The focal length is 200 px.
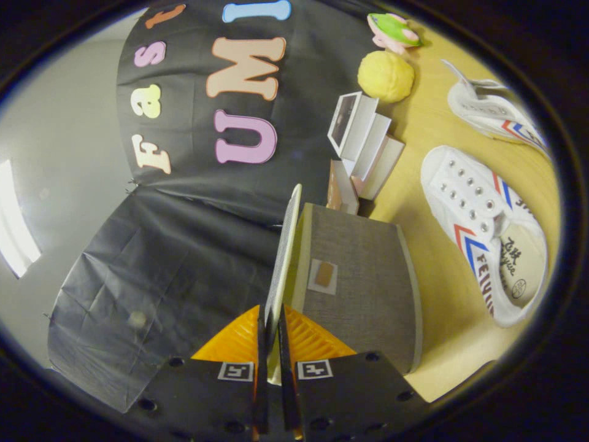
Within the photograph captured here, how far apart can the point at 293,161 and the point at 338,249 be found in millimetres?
842

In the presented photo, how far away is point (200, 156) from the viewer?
3.426 ft

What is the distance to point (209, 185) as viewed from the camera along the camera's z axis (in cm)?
119.2

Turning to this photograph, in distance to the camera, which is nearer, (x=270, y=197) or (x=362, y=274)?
(x=362, y=274)

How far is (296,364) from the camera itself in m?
0.07

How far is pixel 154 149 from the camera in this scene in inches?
40.55

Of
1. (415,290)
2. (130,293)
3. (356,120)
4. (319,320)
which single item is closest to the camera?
(319,320)

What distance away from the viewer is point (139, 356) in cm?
49.2

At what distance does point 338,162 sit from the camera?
2.070 feet

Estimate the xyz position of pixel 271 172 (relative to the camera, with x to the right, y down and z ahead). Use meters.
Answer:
(-0.120, -0.300, 1.055)

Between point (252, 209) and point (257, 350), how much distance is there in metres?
1.20

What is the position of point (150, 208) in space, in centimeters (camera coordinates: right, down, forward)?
(-101.1, -11.5, 116.3)

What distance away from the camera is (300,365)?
63mm

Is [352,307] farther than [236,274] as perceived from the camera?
No

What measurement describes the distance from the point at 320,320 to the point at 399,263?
151 millimetres

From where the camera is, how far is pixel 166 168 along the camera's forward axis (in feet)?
3.78

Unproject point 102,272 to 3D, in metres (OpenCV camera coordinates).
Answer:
(-1.091, 0.333, 0.713)

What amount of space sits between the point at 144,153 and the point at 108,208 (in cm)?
73.4

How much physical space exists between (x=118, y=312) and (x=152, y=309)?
21.5 cm

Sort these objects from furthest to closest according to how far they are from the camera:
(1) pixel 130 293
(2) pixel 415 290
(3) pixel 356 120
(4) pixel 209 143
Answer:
(4) pixel 209 143, (1) pixel 130 293, (3) pixel 356 120, (2) pixel 415 290

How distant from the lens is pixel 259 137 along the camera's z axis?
91.2 centimetres

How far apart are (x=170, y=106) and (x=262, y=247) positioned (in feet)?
3.61

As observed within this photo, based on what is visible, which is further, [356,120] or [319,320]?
[356,120]
